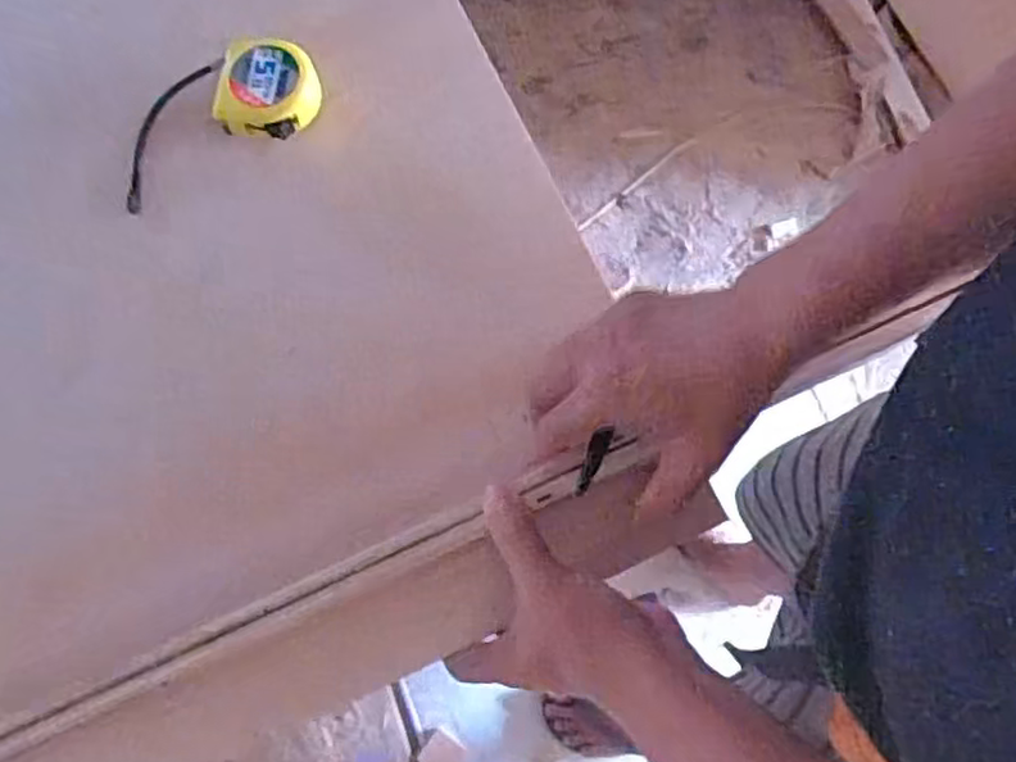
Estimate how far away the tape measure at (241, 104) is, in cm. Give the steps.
Edge pixels: (131, 161), (316, 67)
Physical size ≈ 14.3 cm
Size in the image = √((316 - 131)² + (161 - 67)²) = 208 px
Focal length ≈ 840 px
Distance from the camera = focal length · physical size / size in the image = 840 · 14.3 / 208 = 57.8 cm
